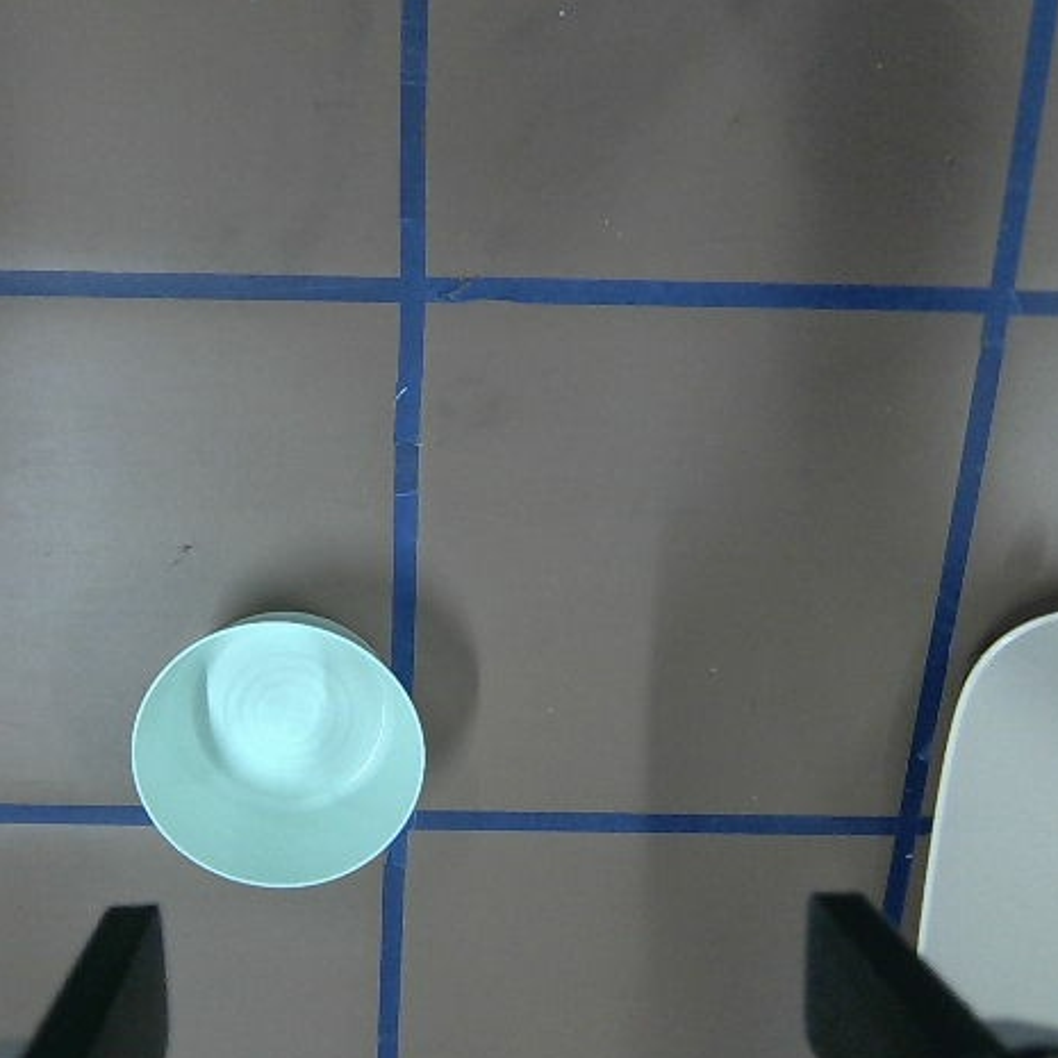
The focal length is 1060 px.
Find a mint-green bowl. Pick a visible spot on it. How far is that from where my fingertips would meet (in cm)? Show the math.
Where the fingertips would meet: at (478, 922), depth ≈ 16.0 cm
Mint-green bowl: at (278, 754), depth ≈ 47.2 cm
Ahead = object depth - fingertip depth = 47.2 - 16.0 = 31.2 cm
Right of the fingertips ≈ -6.6 cm
Down from the fingertips ≈ 3.7 cm
Total distance = √(ahead² + right² + down²) = √(31.2² + (-6.6)² + 3.7²) = 32.1 cm
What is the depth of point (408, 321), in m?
0.422
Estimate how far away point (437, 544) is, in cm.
44.7
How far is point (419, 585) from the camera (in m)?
0.452
